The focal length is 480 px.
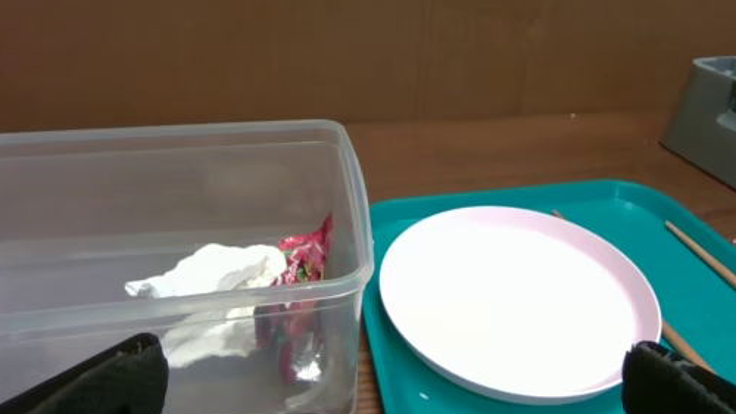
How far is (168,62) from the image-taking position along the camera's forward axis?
55.9cm

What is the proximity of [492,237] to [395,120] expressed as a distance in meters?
0.283

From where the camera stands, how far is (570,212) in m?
0.433

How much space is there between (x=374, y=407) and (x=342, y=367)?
0.049 metres

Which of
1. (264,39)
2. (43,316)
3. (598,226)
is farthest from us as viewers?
(264,39)

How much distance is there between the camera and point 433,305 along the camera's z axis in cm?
32.7

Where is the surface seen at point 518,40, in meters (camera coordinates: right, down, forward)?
(0.192, -0.211, 0.589)

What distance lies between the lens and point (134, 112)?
1.925ft

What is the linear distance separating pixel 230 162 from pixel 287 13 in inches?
10.38

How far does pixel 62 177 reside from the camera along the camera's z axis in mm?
351

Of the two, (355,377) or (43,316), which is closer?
(43,316)

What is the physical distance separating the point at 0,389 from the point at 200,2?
0.438 metres

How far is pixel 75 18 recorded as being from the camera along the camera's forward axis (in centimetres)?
52.4

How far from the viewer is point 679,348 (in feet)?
0.973

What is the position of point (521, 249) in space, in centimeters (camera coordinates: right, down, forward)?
(12.5, 3.4, 38.1)

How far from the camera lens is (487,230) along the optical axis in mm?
395

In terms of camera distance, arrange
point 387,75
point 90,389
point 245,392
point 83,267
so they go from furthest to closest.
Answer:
point 387,75
point 83,267
point 245,392
point 90,389

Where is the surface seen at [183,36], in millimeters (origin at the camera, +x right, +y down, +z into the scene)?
(-208, -193, 545)

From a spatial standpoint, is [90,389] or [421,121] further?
[421,121]

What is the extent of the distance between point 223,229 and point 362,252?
0.206 metres

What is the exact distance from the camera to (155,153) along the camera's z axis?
349 mm

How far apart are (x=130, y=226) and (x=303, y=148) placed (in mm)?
152

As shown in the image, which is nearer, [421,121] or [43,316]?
[43,316]
